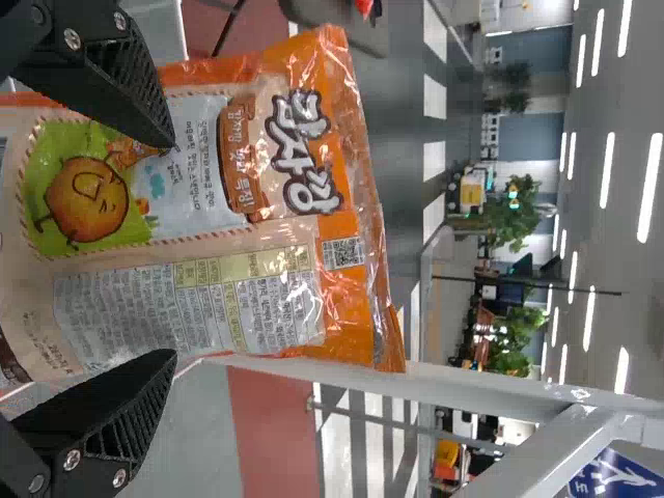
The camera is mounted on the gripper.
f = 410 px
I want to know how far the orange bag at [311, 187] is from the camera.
19.0 centimeters
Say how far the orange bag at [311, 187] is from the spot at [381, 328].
7.4 centimeters
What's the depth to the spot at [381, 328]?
19.3 centimeters
